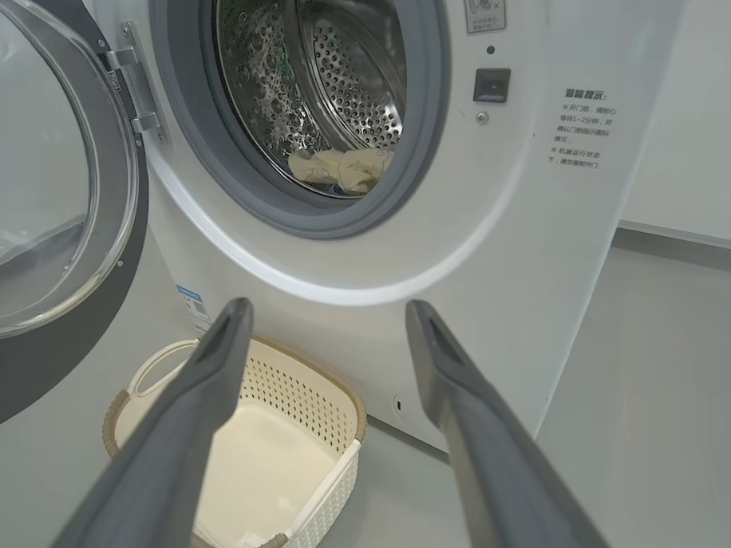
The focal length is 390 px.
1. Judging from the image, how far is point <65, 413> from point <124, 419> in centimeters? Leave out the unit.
25.7
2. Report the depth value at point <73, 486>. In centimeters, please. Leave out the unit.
47.2
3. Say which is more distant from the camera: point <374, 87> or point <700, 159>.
point <700, 159>
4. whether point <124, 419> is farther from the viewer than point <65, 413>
No.
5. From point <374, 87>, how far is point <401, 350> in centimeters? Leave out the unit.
42.1
